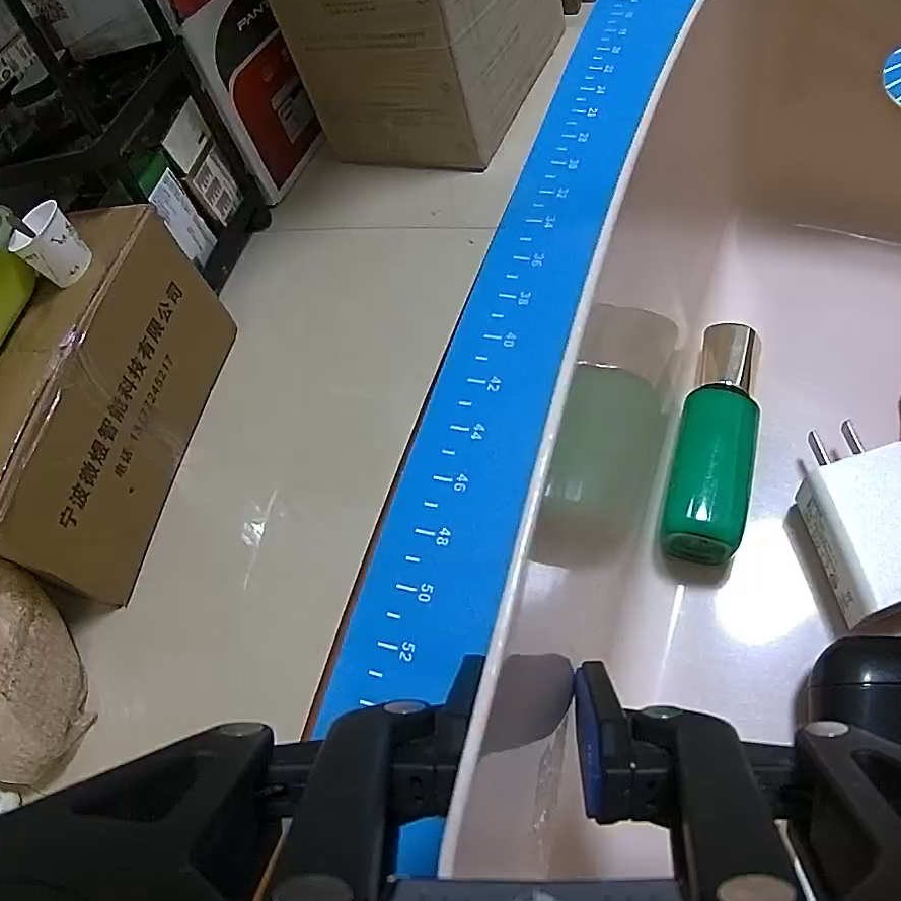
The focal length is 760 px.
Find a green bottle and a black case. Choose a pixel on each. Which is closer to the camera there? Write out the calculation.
Green bottle: at (709, 462), depth ≈ 21.1 cm
Black case: at (892, 695), depth ≈ 17.5 cm
Compare the depths: 17.5 < 21.1
Closer to the camera: black case
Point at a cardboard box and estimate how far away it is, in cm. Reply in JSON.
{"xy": [81, 422], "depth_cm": 64.1}
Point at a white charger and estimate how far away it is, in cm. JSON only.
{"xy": [877, 533], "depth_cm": 19.5}
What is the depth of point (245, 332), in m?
0.88
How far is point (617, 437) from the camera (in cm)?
15.6
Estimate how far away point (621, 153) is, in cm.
29.8
